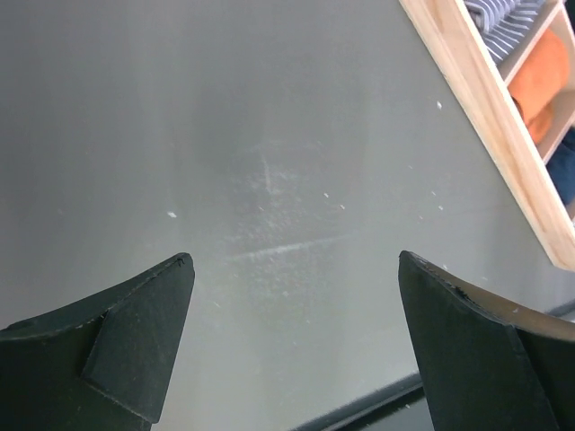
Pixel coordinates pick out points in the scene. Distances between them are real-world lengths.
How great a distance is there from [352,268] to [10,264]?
26.2 cm

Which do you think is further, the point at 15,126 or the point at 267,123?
the point at 267,123

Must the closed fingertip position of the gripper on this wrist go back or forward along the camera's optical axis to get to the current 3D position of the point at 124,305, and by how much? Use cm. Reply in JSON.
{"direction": "back", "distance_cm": 5.8}

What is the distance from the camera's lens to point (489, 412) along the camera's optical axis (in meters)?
0.079

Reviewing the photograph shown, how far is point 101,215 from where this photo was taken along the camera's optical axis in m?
0.229

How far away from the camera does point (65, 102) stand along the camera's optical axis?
0.689ft

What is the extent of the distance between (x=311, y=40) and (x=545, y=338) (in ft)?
0.882

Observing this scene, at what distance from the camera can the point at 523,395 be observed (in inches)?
2.63

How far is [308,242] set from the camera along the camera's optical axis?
1.010 ft

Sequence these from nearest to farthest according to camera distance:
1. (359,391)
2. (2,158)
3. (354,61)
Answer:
(2,158) → (354,61) → (359,391)

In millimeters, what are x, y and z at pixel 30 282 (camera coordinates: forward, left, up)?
(218, 164, -42)

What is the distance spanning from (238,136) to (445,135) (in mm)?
222

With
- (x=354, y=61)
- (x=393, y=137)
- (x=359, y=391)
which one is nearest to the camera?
(x=354, y=61)

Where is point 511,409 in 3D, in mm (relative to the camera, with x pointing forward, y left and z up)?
(71, -45, -40)

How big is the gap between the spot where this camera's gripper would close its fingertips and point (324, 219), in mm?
165

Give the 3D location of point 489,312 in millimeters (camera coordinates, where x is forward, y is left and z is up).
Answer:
(83, -47, -23)

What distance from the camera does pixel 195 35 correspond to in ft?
0.776

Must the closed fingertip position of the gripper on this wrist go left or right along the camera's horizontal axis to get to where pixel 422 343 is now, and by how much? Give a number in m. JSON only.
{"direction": "right", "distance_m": 0.044}

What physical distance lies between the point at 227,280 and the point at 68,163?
0.448ft

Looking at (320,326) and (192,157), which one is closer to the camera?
(192,157)

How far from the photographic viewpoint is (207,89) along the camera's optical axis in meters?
0.246

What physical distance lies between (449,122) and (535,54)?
0.316 ft

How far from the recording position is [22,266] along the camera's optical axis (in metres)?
0.214

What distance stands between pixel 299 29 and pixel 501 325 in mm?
260

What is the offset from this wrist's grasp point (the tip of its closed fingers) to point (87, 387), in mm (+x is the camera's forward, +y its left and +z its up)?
(-74, 45, -18)

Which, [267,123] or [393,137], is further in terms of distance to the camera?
[393,137]

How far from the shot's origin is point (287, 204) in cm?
29.2
